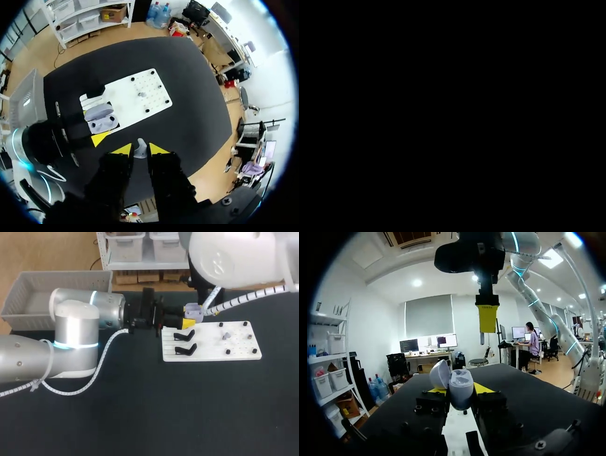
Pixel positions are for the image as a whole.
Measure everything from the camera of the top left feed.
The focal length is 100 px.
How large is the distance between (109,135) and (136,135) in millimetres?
87

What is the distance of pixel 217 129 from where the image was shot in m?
0.393

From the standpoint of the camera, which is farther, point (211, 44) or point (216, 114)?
point (211, 44)

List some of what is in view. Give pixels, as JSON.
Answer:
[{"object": "small pale earbud", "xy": [139, 152]}]

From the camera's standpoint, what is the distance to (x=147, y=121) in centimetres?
33.0

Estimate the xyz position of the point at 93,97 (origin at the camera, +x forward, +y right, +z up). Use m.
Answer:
(0.283, -0.156, 0.037)

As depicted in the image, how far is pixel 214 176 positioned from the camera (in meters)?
1.129

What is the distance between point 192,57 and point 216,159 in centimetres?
168.3

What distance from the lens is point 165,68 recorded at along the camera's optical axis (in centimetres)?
37.7

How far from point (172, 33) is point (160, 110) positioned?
65.59 inches

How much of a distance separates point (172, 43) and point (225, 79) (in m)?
1.871

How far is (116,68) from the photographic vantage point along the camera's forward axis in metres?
0.336

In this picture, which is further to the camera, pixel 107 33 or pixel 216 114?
pixel 107 33

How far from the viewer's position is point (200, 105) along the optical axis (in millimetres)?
385

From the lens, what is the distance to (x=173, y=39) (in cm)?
42.1

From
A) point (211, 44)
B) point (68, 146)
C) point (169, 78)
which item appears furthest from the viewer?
point (211, 44)

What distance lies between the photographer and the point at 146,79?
13.61 inches

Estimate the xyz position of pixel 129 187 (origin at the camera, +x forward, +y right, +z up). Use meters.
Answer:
(0.282, -0.051, -0.296)
